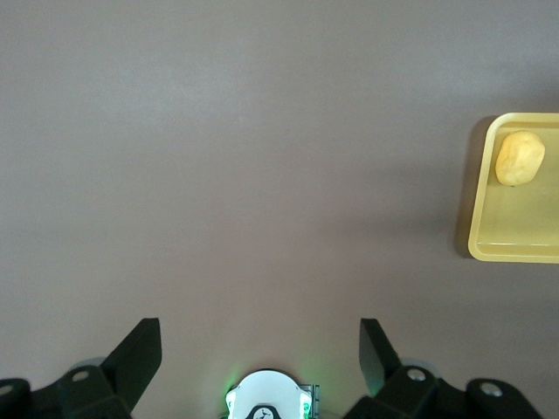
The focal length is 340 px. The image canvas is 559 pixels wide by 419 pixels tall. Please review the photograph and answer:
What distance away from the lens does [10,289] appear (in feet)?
2.335

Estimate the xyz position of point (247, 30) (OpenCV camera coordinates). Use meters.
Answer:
(-0.057, -0.304, 0.559)

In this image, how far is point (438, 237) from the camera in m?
0.627

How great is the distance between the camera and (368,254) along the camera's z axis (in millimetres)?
643

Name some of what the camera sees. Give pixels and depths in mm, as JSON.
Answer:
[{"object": "potato", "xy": [520, 157], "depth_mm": 545}]

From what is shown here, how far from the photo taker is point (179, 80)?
586 mm

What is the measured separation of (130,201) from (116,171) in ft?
0.199

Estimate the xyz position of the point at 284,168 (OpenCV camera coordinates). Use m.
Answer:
(0.004, -0.082, 0.612)

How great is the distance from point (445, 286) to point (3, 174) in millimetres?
880

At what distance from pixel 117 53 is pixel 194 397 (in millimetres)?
715

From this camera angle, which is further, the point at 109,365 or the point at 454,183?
the point at 454,183

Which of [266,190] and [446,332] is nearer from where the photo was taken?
[266,190]

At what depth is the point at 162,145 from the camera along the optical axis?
61.5 cm

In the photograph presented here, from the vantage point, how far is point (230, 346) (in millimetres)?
712

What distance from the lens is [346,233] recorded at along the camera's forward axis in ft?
2.084

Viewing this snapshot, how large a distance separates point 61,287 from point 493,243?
2.838 ft

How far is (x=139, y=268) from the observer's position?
68.1 cm

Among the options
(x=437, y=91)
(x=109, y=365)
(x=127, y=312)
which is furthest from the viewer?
(x=127, y=312)
